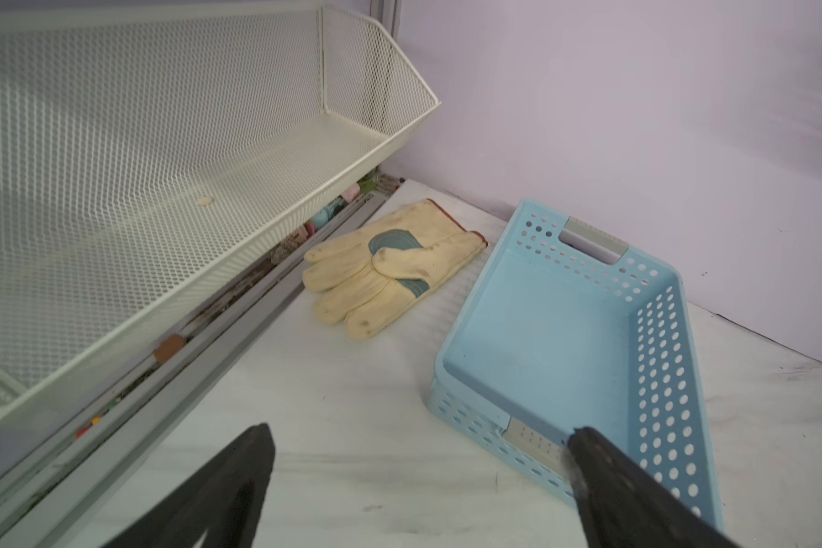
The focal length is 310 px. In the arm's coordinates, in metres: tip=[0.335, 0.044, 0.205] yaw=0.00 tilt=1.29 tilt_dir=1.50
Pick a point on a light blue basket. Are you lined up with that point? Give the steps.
Light blue basket: pixel (553, 341)
Spot straight below the gripper: (365, 542)
Offset right in the picture ≈ 0.204 m
Offset up in the picture ≈ 0.183 m
Picture right, in the arm's axes = (cos(yaw), sin(yaw)) = (cos(0.00), sin(0.00)) = (1.000, 0.000)
Picture up, in the arm's axes = (-sin(yaw), cos(yaw)) = (0.000, 1.000)
Move = offset right × picture right + offset up × picture up = 0.204 × (1.000, 0.000) + 0.183 × (0.000, 1.000) = (0.204, 0.183) m
Target = tip + move = (0.335, 0.044) + (0.204, 0.183) = (0.539, 0.227) m
Length of the move = √(0.204² + 0.183²) = 0.274 m
Lined up (within 0.02 m)? 0.274 ≥ 0.02, so no
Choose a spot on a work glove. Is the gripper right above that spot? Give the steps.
Work glove: pixel (387, 270)
Spot straight below the gripper: (365, 542)
Offset right in the picture ≈ -0.009 m (as if seen from straight overhead; perspective puts the point's pixel right of the landing spot)
Offset up in the picture ≈ 0.237 m
Picture right, in the arm's axes = (cos(yaw), sin(yaw)) = (cos(0.00), sin(0.00)) = (1.000, 0.000)
Picture up, in the arm's axes = (-sin(yaw), cos(yaw)) = (0.000, 1.000)
Move = offset right × picture right + offset up × picture up = -0.009 × (1.000, 0.000) + 0.237 × (0.000, 1.000) = (-0.009, 0.237) m
Target = tip + move = (0.335, 0.044) + (-0.009, 0.237) = (0.326, 0.281) m
Length of the move = √((-0.009)² + 0.237²) = 0.237 m
Lined up (within 0.02 m)? 0.237 ≥ 0.02, so no
